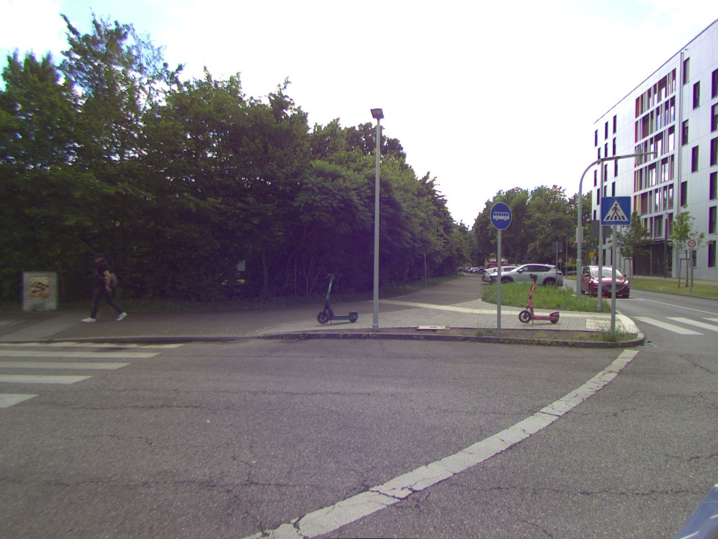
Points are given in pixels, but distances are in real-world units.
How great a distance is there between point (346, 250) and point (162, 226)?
7442 mm

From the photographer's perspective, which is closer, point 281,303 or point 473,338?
point 473,338

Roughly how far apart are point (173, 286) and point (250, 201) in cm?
440

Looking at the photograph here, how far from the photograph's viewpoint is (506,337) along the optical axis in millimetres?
9306

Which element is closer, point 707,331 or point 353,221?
point 707,331

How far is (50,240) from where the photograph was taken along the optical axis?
14560mm

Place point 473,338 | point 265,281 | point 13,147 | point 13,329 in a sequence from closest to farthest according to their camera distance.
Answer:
point 473,338 < point 13,329 < point 13,147 < point 265,281

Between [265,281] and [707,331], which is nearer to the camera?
[707,331]

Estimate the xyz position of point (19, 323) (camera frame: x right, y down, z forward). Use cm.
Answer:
(-849, 128, 1140)

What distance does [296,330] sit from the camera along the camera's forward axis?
35.0 feet

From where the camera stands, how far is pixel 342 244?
724 inches

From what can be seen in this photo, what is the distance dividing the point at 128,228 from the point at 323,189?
672cm

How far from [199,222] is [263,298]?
11.7 ft

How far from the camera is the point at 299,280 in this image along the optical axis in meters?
19.6

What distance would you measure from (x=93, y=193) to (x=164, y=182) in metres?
2.47

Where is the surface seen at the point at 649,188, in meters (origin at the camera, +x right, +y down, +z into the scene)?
(32.16, -8.66, 48.35)

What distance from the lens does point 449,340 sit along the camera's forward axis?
375 inches

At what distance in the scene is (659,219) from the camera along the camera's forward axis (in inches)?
1876

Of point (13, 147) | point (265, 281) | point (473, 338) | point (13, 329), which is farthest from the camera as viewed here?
point (265, 281)

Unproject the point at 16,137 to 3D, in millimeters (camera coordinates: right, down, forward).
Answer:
(-10470, -3899, 13911)

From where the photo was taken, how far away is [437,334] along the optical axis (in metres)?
9.79

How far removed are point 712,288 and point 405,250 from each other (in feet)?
57.4

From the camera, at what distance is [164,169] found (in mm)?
15213
